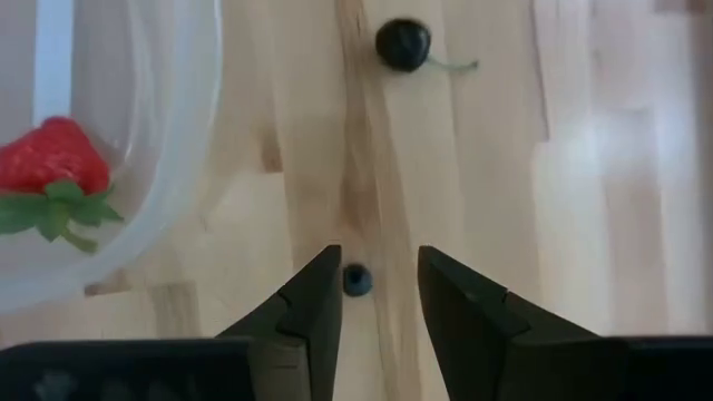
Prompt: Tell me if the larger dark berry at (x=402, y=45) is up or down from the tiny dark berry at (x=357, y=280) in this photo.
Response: up

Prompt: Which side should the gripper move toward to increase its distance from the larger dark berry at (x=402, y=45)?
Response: left

